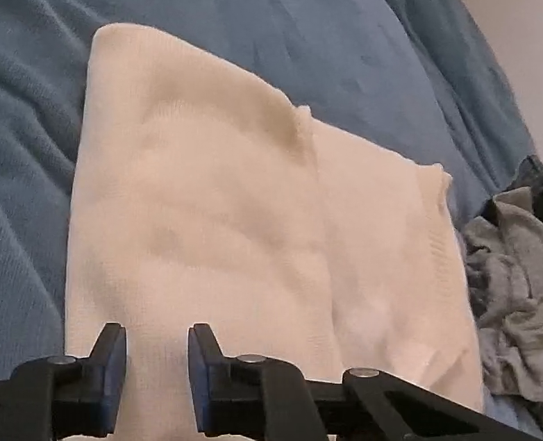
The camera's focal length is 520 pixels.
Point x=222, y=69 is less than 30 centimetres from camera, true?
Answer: Yes
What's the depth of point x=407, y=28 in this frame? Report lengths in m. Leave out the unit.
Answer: 1.036
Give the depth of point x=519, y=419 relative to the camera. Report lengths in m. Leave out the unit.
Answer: 0.420
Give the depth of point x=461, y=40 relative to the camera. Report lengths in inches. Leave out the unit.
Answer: 40.6
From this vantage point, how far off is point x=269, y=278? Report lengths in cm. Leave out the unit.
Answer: 23.5
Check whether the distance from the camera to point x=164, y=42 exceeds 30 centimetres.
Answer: No
